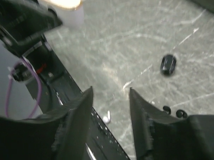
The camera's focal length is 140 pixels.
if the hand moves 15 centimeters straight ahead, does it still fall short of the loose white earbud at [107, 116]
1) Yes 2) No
2
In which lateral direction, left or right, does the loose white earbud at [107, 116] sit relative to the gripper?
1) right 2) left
2
